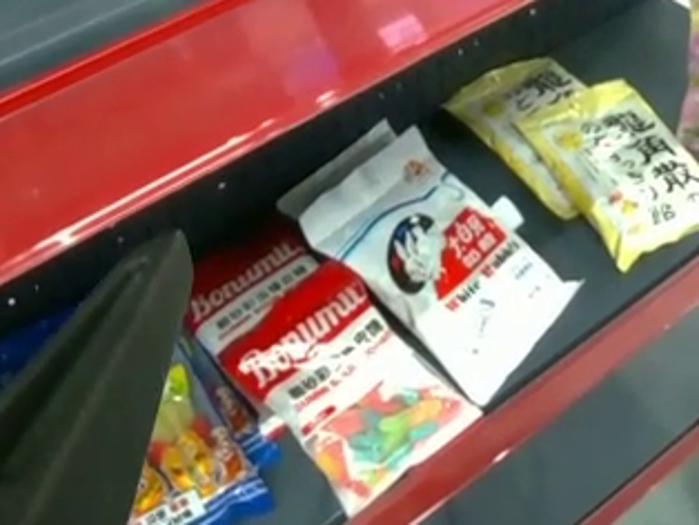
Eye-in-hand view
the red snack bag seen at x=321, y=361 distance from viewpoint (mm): 557
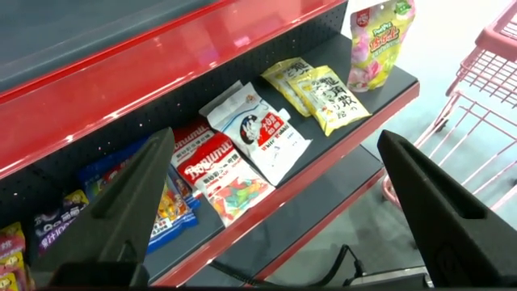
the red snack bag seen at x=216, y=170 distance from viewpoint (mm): 544
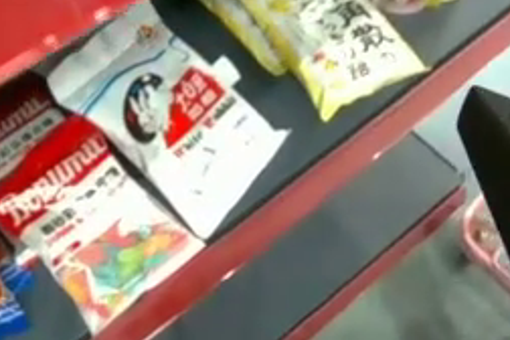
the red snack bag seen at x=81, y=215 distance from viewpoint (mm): 594
